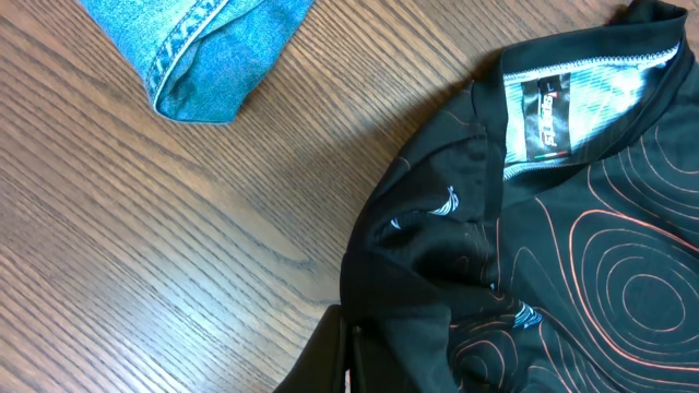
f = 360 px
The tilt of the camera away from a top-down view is 6°.
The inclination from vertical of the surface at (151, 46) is 78°.
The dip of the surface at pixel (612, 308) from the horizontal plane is 0°.
